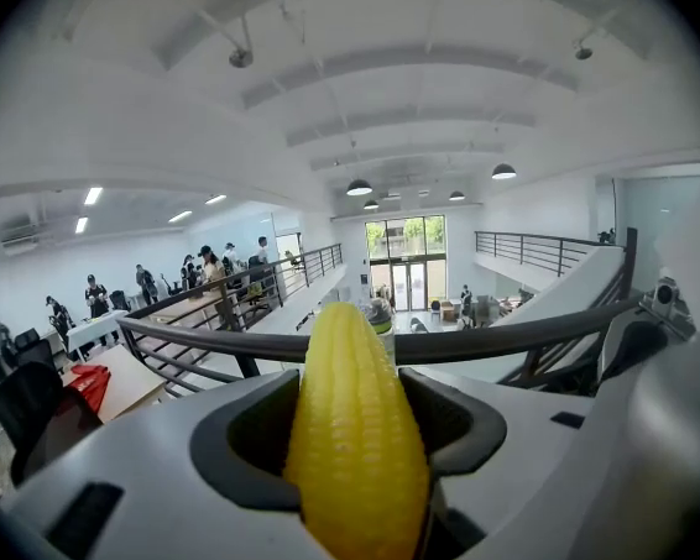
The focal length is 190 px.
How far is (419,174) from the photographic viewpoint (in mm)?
5362

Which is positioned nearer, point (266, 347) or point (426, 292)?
point (266, 347)

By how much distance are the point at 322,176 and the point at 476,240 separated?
605.2cm

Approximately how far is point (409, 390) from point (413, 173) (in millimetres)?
6528

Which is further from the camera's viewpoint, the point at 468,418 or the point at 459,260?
the point at 459,260

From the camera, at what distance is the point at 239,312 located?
8.916ft

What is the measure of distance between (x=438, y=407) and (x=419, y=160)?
5.911 m

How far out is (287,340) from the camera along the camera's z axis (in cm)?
57.2

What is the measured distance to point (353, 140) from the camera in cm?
363.5

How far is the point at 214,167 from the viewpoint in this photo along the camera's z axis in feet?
6.245

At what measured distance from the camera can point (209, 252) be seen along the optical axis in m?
2.661

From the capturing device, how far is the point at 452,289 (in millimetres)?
6942

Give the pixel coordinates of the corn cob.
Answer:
[354,449]

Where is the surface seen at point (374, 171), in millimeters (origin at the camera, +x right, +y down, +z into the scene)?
(736, -3287, 5161)

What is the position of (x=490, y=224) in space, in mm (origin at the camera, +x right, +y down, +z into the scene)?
(4980, -1974, 5619)

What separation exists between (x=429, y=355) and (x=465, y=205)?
732.0 cm

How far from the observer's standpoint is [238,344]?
59.2 centimetres

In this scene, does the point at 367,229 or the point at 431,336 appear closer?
the point at 431,336
